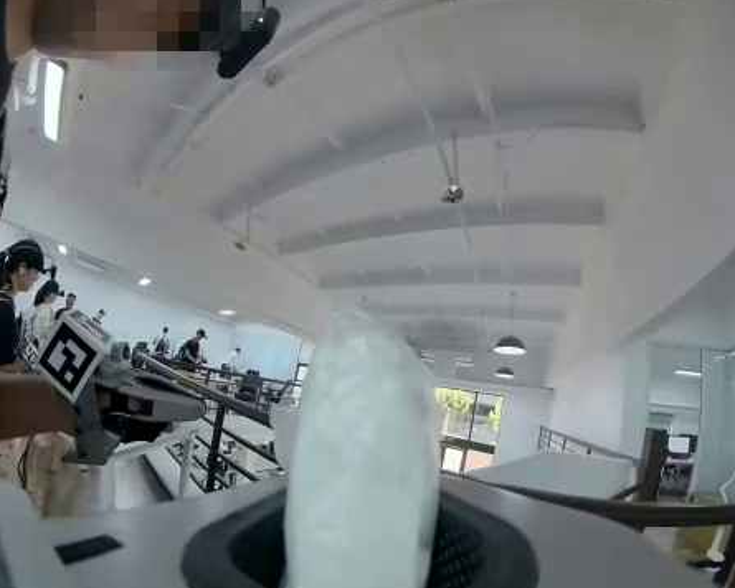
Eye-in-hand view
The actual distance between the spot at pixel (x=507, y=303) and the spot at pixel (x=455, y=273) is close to 1.49 metres.
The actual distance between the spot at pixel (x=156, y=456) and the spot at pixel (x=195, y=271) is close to 3.17 metres.
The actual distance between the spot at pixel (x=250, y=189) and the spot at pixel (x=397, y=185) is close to 2.08 metres.
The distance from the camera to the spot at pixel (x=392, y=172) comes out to 2.92 metres.
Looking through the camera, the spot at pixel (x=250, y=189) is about 3.41 metres away.
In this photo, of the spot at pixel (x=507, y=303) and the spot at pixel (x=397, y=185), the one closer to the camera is the spot at pixel (x=397, y=185).
